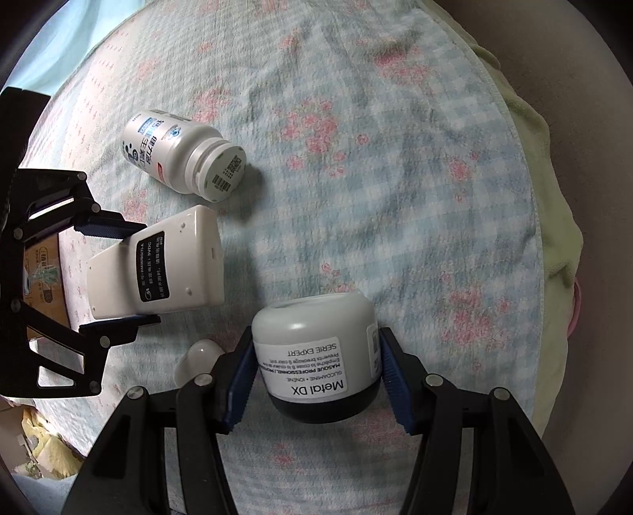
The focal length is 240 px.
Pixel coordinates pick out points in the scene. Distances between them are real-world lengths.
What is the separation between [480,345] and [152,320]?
20.7 cm

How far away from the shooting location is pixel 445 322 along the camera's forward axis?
0.416ft

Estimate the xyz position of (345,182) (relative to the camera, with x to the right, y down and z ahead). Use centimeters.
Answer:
(1.7, -5.2, 13.5)

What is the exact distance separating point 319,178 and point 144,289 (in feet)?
0.396

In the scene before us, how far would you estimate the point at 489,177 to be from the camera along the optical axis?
0.376ft

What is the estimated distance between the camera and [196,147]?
0.117 m

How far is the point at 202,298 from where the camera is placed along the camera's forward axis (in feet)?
0.354

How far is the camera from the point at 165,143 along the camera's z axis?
114mm

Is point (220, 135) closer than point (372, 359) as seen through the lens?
No

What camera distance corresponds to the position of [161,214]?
159 millimetres

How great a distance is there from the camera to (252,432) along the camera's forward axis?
0.150 m

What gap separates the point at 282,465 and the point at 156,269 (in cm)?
16.9

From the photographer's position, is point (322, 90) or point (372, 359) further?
point (322, 90)

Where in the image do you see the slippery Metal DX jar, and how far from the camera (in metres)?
(317, 357), 0.084 metres

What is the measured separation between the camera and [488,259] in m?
0.120

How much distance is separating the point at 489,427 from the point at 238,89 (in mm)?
242

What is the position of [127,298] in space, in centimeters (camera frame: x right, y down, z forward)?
(-11.5, 1.7, 11.4)

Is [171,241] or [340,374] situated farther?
[171,241]
